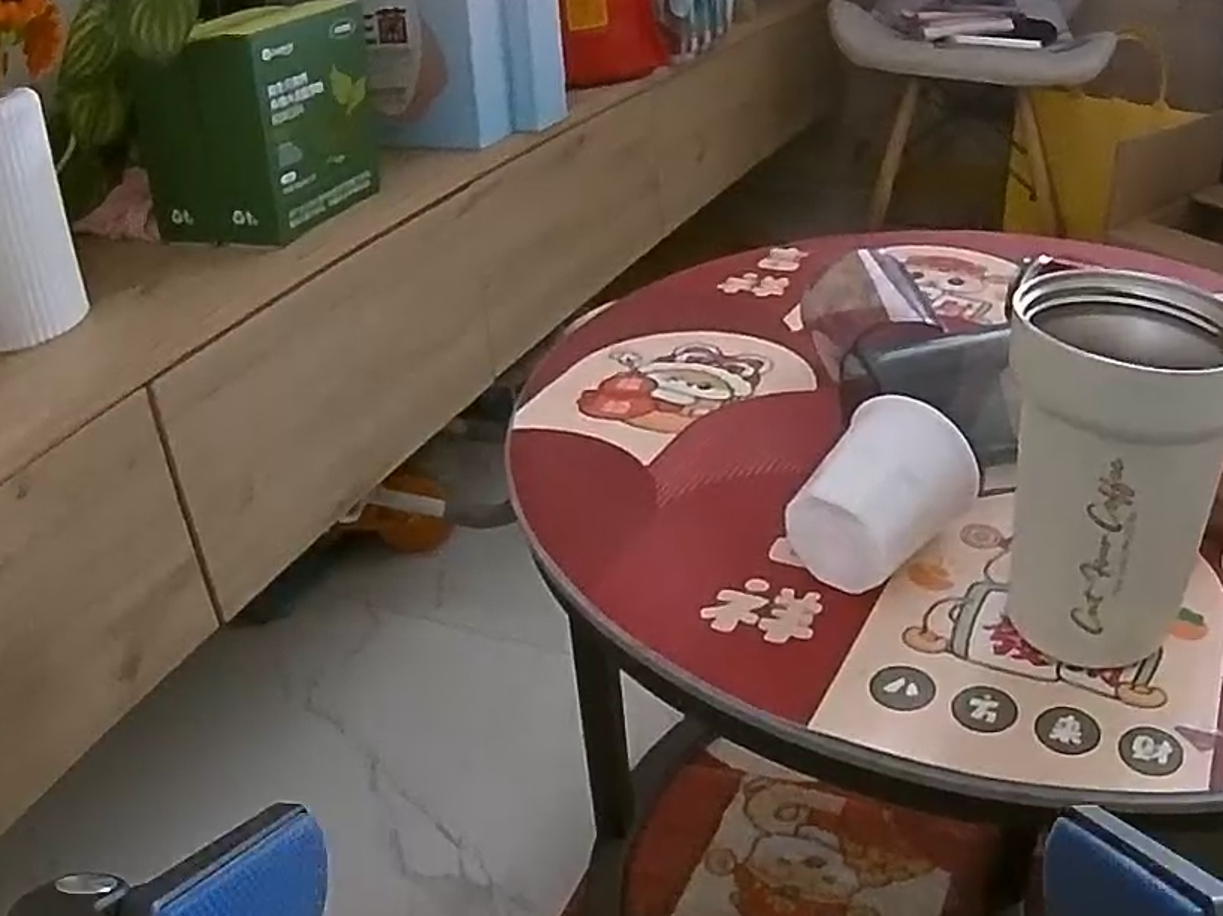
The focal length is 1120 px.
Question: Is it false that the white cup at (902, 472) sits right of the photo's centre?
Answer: no

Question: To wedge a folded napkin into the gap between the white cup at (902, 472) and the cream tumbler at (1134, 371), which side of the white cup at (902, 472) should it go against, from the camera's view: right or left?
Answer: right

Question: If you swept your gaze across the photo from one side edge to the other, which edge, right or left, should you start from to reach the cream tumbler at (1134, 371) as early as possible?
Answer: right

